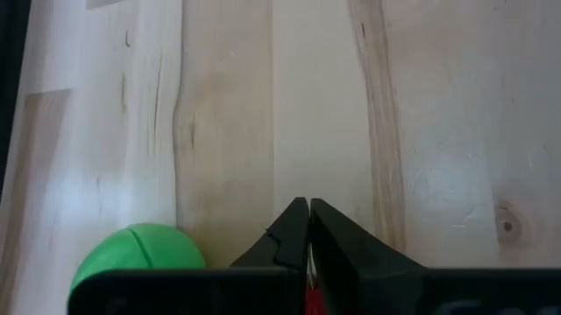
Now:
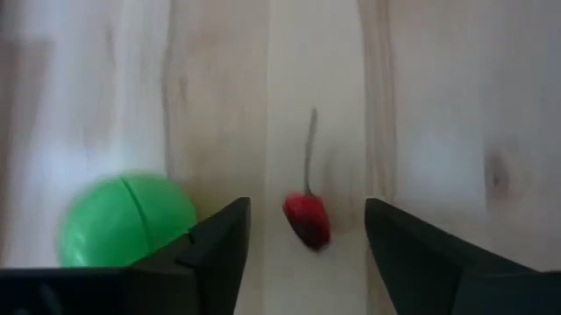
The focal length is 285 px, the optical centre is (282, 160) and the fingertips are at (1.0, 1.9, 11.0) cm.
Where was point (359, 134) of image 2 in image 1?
[365, 177]
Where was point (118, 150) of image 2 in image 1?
[129, 195]
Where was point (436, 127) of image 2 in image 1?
[442, 170]
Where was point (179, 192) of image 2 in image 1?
[187, 239]
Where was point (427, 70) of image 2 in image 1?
[429, 112]
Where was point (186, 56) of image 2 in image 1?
[195, 102]
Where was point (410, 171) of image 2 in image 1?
[419, 217]
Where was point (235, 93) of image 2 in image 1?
[241, 137]
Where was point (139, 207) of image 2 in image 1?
[148, 259]
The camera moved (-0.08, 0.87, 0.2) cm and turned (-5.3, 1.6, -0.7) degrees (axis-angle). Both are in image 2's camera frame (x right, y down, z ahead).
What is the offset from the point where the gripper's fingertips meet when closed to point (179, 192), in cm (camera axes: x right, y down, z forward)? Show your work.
Same point in image 1: (187, 239)
Lens distortion: small
Without the rotation = (187, 239) rotated by (5.3, -1.6, 0.7) degrees = (179, 211)
Disparity in y = 211 − 192 = 19 px
Pixels from centre = 211 − 160 = 51 px
Depth = (focal length × move down − pixels from centre × move ahead) ÷ disparity = (285 × 0.87 − 51 × 0.2) ÷ 19 = (247.95 − 10.2) ÷ 19 = 237.75 ÷ 19 = 12.5 cm
Right of the camera = (x − centre x) × depth ÷ focal length = (179 − 282) × 12.5 ÷ 285 = -4.5 cm
Down from the camera = (y − centre y) × depth ÷ focal length = (192 − 160) × 12.5 ÷ 285 = 1.4 cm
From the fingertips = (right, down, depth) − fingertips = (-4.5, 1.4, 12.5) − (1.0, 1.9, 11.0) = (-5.5, -0.5, 1.5) cm
Between the fingers? no
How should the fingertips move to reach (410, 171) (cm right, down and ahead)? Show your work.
Same point in image 1: (419, 217)
Lens distortion: small
Without the rotation = (419, 217) rotated by (5.3, -1.6, 0.7) degrees = (407, 191)
Disparity in y = 191 − 171 = 20 px
Pixels from centre = 191 − 160 = 31 px
Depth = (focal length × move down − pixels from centre × move ahead) ÷ disparity = (285 × 0.87 − 31 × 0.2) ÷ 20 = (247.95 − 6.2) ÷ 20 = 241.75 ÷ 20 = 12.1 cm
Right of the camera = (x − centre x) × depth ÷ focal length = (410 − 282) × 12.1 ÷ 285 = 5.4 cm
Down from the camera = (y − centre y) × depth ÷ focal length = (171 − 160) × 12.1 ÷ 285 = 0.5 cm
From the fingertips = (right, down, depth) − fingertips = (5.4, 0.5, 12.1) − (1.0, 1.9, 11.0) = (4.4, -1.4, 1.1) cm
Between the fingers? no
